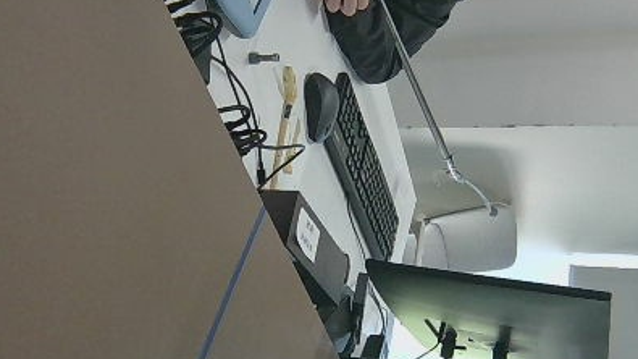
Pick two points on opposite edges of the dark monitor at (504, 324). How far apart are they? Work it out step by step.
Real size ≈ 31.0 cm
Endpoints: (392, 309), (608, 338)
Apparent size = √((608 − 392)² + (338 − 309)²) = 218 px
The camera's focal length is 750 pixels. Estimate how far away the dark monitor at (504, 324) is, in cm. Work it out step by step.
Distance from the camera = focal length × real size ÷ apparent size = 750 × 31.0 ÷ 218 = 106.7 cm
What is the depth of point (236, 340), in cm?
76.2
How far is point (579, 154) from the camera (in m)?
2.323
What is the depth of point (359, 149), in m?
1.353
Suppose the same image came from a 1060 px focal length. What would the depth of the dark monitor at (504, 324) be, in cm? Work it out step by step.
Distance from the camera = focal length × real size ÷ apparent size = 1060 × 31.0 ÷ 218 = 150.7 cm
